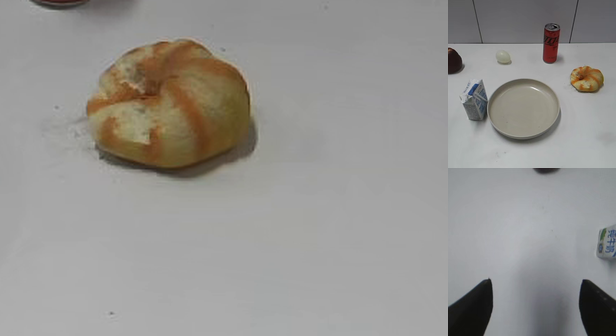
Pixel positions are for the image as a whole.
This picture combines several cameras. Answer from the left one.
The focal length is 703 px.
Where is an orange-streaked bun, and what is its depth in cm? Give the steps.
Location: (168, 104)
Opposite edges: (91, 127), (246, 84)
Apparent size = √((246 − 91)² + (127 − 84)²) = 161 px
Real size ≈ 9.8 cm
Depth = focal length × real size / apparent size = 703 × 9.8 / 161 = 42.8 cm
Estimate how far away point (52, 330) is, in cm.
36.6
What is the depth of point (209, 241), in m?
0.412
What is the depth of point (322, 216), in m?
0.433
